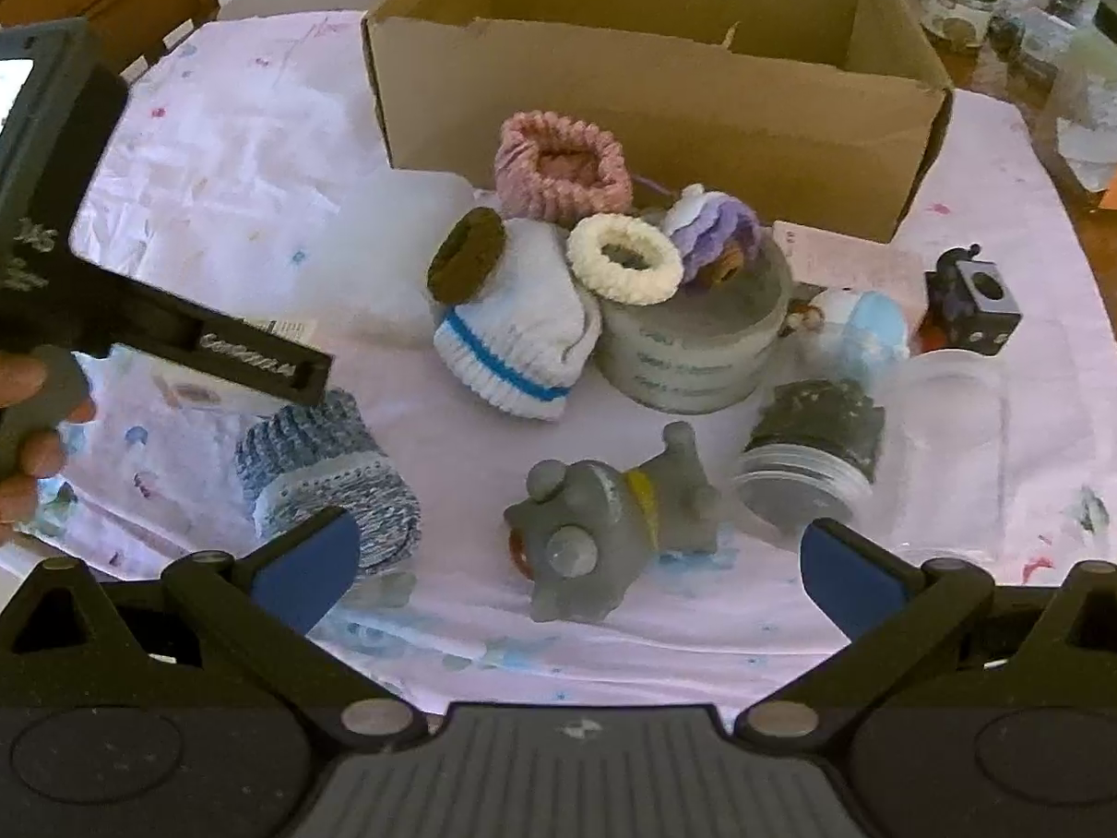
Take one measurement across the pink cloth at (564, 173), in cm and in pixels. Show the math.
Physical size ≈ 4.4 cm
Edges: (557, 222), (573, 119)
Size in the image = √((573 − 557)² + (222 − 119)²) = 104 px
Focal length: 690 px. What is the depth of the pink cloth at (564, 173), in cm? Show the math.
Depth = focal length × physical size / size in the image = 690 × 4.4 / 104 = 29.2 cm
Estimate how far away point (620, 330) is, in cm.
26.8
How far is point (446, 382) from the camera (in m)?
0.295
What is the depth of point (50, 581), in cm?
6.6
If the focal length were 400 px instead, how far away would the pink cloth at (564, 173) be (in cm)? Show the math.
Depth = focal length × physical size / size in the image = 400 × 4.4 / 104 = 16.9 cm
